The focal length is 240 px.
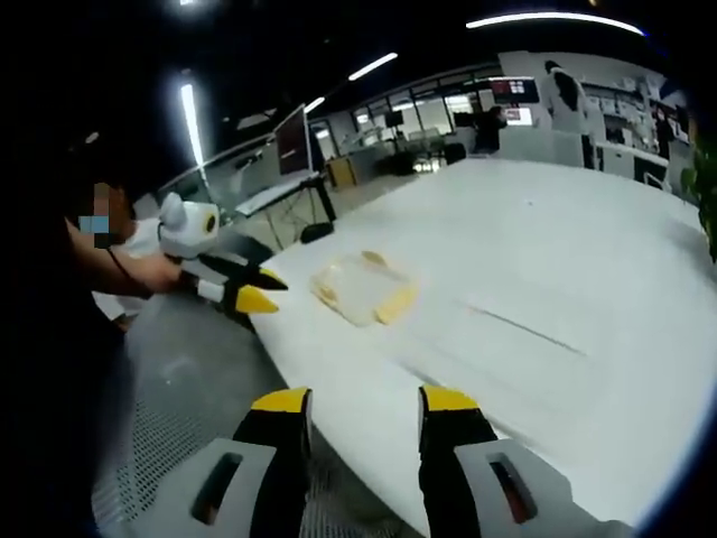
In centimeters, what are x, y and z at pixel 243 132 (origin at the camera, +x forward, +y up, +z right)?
(441.0, 343.4, -283.4)

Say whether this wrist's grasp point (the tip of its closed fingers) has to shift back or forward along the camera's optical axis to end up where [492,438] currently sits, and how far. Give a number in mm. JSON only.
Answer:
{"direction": "back", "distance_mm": 73}

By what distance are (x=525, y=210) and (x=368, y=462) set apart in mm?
544

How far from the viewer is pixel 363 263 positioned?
43.5cm

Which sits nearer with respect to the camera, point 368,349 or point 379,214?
point 368,349

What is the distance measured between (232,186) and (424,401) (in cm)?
615.6

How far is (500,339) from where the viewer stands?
0.707ft

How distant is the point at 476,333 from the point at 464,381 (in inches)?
2.43

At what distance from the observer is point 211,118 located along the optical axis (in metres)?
3.18

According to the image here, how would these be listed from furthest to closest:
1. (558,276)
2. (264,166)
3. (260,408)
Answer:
(264,166), (558,276), (260,408)

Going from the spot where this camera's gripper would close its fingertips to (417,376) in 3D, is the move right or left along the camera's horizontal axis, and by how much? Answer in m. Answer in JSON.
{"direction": "right", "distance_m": 0.043}

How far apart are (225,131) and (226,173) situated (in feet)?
3.48

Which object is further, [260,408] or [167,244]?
[167,244]

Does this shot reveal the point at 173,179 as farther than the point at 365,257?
Yes

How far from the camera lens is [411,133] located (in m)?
4.72

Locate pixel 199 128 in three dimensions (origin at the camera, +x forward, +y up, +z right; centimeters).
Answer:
(324.5, 298.0, -326.4)

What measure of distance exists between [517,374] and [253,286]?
34.1cm

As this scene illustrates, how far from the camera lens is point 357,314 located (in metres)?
0.32

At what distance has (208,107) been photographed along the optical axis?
109.98 inches

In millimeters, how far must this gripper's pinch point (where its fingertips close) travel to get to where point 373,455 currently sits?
103

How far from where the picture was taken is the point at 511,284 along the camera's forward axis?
0.895ft

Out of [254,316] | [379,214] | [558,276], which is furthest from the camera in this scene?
[379,214]

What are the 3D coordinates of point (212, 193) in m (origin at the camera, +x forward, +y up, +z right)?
(4.698, 2.020, -3.645)

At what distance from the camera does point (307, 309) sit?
14.54 inches

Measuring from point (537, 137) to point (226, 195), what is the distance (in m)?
5.97

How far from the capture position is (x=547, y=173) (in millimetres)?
625

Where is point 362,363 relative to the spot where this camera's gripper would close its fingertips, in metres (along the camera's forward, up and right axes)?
(0.124, -0.041, -0.011)
